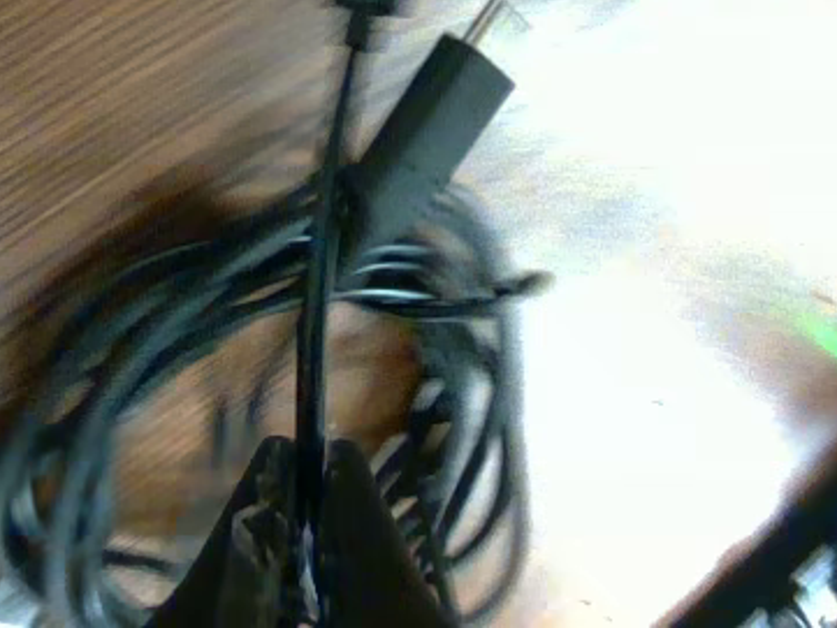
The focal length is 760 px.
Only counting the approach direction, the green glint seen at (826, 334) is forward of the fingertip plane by 7 in.
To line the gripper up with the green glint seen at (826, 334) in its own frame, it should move 8 in to the right and 4 in down.
